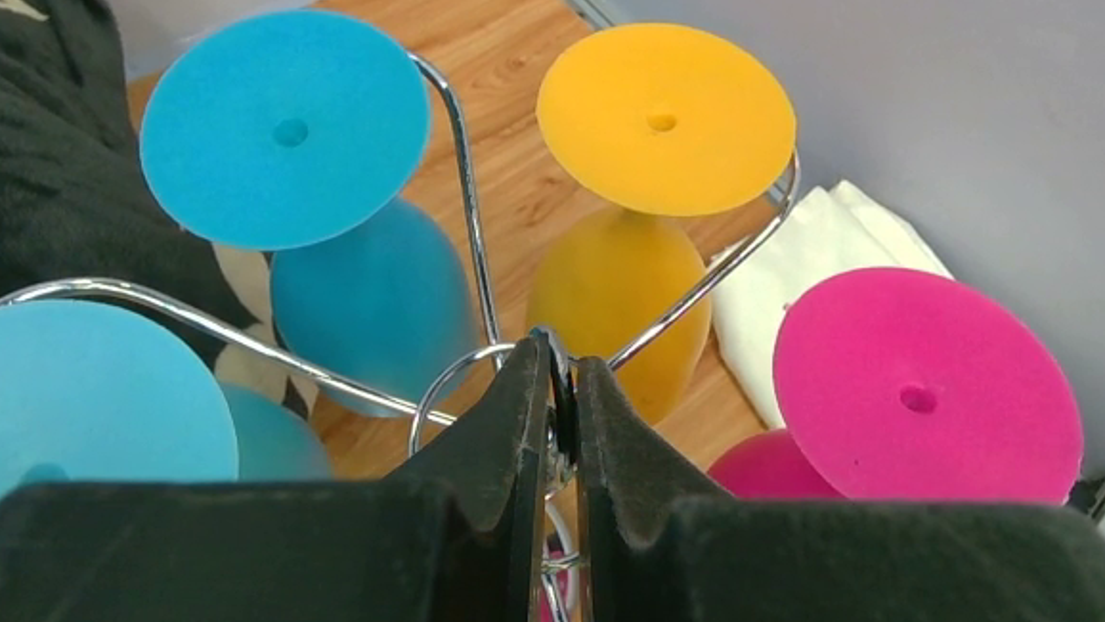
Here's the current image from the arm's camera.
Planning a pinch grasp: is the disc at pixel column 285, row 125 narrower than the 20 cm finger gap?
A) No B) Yes
Answer: B
If I'm looking through this camera, how far away is the disc at pixel column 285, row 125?
A) 19.6 cm B) 32.1 cm
Answer: A
